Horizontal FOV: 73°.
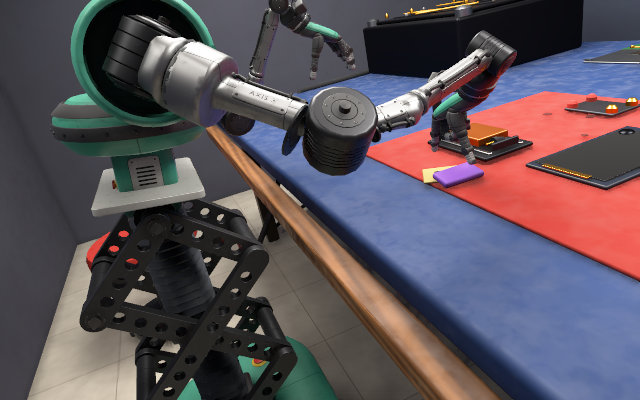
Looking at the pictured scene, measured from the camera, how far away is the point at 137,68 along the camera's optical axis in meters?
0.572

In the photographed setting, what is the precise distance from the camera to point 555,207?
72.7 centimetres

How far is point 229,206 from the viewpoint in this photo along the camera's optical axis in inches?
126.05

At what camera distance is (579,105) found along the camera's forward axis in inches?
45.99

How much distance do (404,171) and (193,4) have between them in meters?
2.500

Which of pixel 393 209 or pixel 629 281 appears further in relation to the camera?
pixel 393 209

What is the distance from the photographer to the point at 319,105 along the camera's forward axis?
55.5cm

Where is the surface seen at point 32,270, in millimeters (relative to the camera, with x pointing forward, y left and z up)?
(2183, 1461, -358)

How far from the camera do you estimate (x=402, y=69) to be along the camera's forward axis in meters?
2.221

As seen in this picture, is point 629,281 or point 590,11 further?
point 590,11

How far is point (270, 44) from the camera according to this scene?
1.121 m

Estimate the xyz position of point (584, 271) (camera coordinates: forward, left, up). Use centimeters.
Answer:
(57.7, -35.5, -9.6)

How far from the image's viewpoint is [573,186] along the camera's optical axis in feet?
2.566

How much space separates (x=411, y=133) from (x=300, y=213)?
1.521 ft

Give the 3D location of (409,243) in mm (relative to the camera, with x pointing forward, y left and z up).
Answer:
(729, -152, -74)

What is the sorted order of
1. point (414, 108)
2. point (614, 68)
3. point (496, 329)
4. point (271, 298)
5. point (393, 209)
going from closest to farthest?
1. point (496, 329)
2. point (414, 108)
3. point (393, 209)
4. point (614, 68)
5. point (271, 298)

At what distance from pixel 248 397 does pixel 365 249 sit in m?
0.495

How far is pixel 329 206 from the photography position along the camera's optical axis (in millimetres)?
933

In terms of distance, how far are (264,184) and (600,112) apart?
0.928 meters

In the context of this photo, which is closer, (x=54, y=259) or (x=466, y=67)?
(x=466, y=67)

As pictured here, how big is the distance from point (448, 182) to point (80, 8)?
2.771 meters

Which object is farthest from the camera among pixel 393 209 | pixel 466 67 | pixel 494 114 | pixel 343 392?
pixel 343 392

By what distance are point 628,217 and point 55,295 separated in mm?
2629
